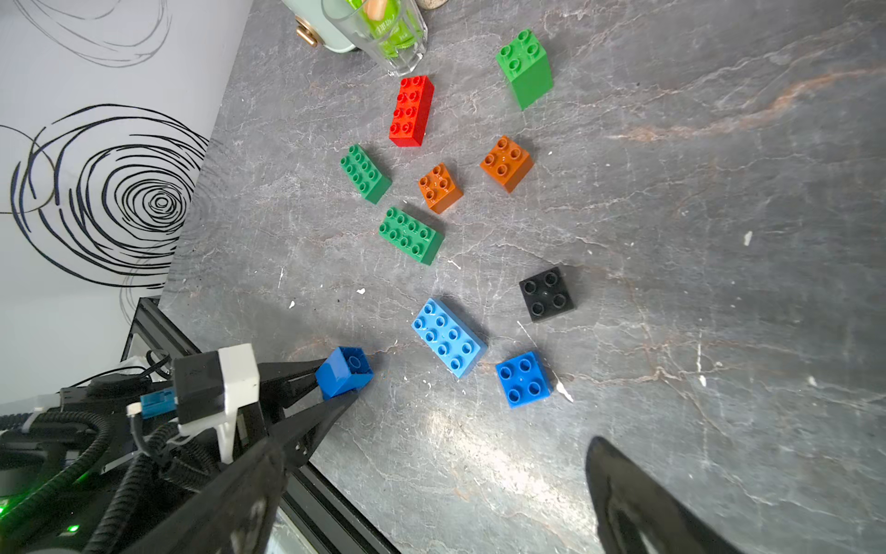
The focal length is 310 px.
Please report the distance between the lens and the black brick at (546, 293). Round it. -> I'd say 9 in.
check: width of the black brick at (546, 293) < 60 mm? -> Yes
